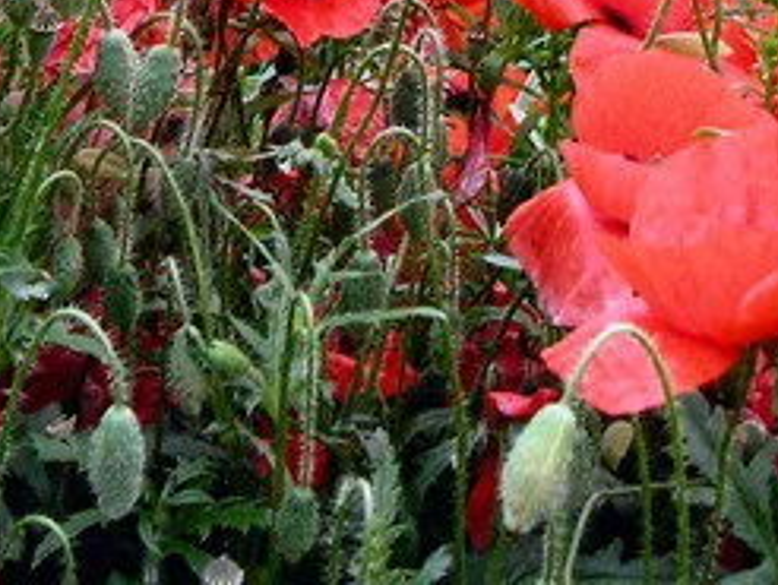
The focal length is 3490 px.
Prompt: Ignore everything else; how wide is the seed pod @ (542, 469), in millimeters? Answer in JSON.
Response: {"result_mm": 11}

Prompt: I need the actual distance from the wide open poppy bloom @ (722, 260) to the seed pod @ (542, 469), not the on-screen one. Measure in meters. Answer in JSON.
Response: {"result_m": 0.048}

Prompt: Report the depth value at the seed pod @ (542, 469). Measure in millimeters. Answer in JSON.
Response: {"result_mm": 574}

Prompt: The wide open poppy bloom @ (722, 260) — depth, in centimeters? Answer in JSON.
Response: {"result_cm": 58.8}

